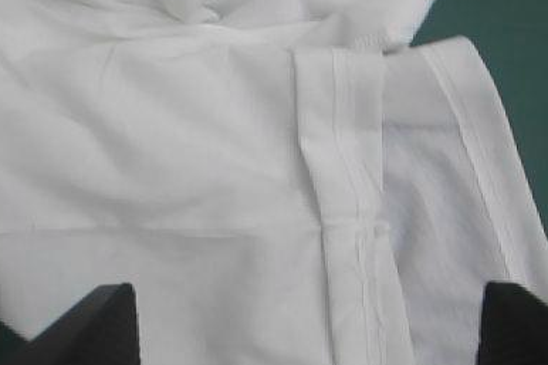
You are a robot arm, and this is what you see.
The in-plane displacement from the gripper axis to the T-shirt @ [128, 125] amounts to 7 cm to the left and 2 cm down.
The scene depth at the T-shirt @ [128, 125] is 30 cm.
